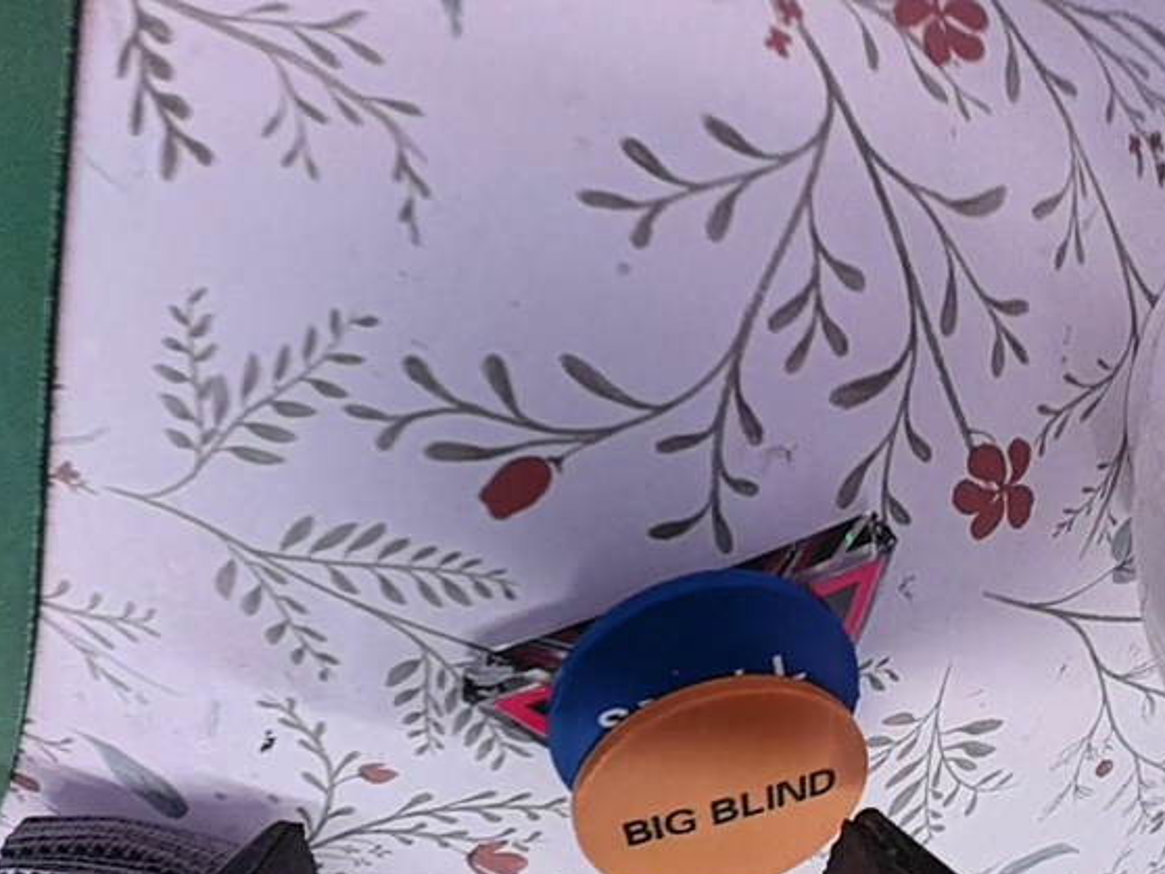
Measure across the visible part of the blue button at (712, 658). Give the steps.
Physical size ≈ 4.4 cm
Opposite edges: (551, 701), (842, 624)
Apparent size = sqrt((842 - 551)^2 + (701 - 624)^2) = 301 px
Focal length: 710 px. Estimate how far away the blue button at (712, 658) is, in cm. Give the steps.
Depth = focal length * physical size / apparent size = 710 * 4.4 / 301 = 10.4 cm
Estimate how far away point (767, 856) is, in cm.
10.8
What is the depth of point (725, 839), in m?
0.105
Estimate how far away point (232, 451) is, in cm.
9.4
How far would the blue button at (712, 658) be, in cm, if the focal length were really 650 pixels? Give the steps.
Depth = focal length * physical size / apparent size = 650 * 4.4 / 301 = 9.5 cm
